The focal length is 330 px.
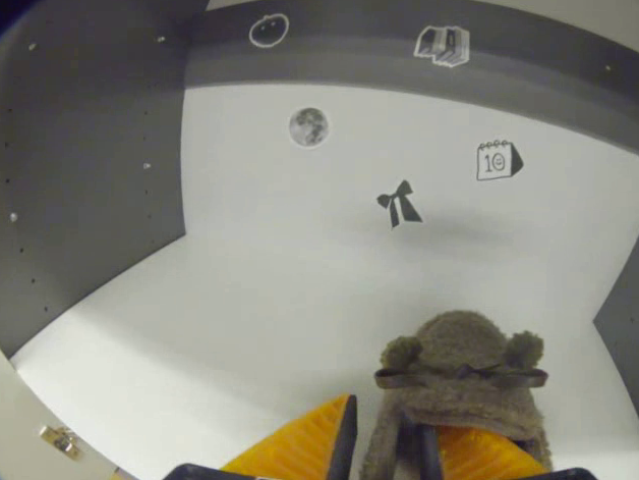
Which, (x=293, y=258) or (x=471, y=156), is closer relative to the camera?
(x=471, y=156)

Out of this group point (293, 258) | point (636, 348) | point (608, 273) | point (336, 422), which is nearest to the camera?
point (336, 422)

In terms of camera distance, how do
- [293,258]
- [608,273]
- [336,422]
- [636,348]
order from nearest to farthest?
[336,422] < [636,348] < [608,273] < [293,258]

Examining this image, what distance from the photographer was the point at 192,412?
0.17 meters

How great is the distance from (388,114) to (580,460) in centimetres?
33.3

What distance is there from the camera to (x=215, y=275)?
320 millimetres

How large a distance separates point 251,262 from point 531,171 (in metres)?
0.29

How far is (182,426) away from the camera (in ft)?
0.52

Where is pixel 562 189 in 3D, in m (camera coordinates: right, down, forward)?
(0.200, -0.056, 0.217)

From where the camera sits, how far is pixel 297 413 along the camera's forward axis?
6.86 inches

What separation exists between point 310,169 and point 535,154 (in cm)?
20.0

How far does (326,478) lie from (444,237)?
0.827ft

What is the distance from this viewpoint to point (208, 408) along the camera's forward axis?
0.17 m

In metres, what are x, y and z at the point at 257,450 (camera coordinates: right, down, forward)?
(-0.025, 0.078, 0.087)

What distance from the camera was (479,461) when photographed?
7.0 cm

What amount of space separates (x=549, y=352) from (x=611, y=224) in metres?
0.15

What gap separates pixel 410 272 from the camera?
308 mm

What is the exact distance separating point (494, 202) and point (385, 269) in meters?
0.13

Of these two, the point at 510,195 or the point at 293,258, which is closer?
the point at 510,195

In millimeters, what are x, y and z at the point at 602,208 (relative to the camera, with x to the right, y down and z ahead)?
(242, -40, 205)

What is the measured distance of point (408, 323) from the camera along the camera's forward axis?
26.6 centimetres

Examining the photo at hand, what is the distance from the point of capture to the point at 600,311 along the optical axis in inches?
9.25

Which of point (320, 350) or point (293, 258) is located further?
point (293, 258)
